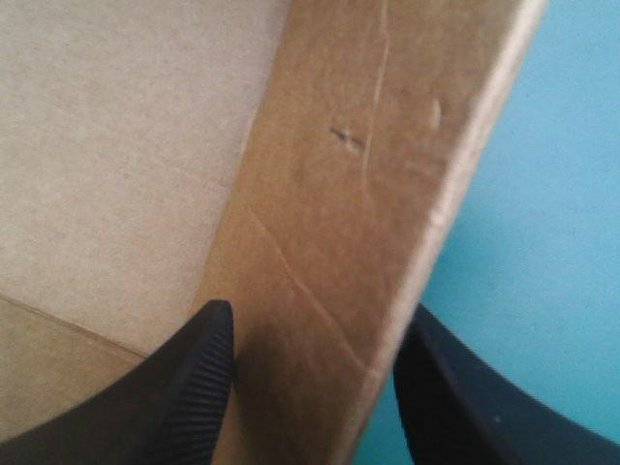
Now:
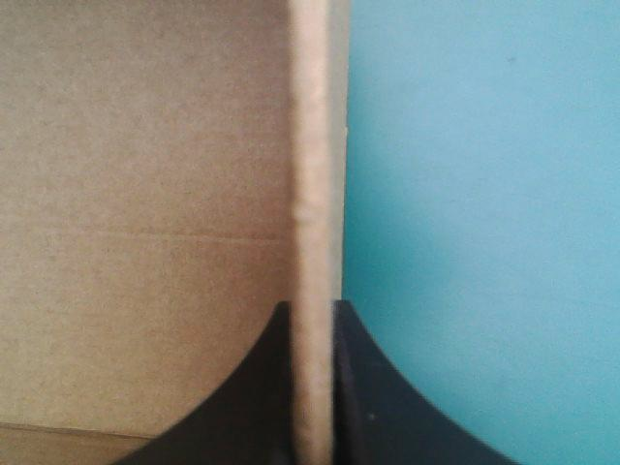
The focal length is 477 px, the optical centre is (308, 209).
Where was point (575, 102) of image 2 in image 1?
out of view
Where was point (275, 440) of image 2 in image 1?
on the gripper
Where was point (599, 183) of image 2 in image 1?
out of view
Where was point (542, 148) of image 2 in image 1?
out of view
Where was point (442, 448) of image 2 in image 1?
on the gripper
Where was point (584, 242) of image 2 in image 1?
out of view
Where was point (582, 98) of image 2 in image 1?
out of view
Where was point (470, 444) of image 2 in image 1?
on the gripper
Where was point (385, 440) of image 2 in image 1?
on the gripper
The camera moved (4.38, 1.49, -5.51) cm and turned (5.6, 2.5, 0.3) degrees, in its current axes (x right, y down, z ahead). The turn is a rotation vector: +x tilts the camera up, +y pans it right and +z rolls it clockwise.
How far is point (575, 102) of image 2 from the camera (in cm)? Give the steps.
Same point in image 1: out of view, so can't triangulate
Estimated depth: about 21.5 cm
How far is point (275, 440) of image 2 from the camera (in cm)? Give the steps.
Same point in image 1: it moves with the camera, so can't triangulate
Estimated depth: about 6.4 cm
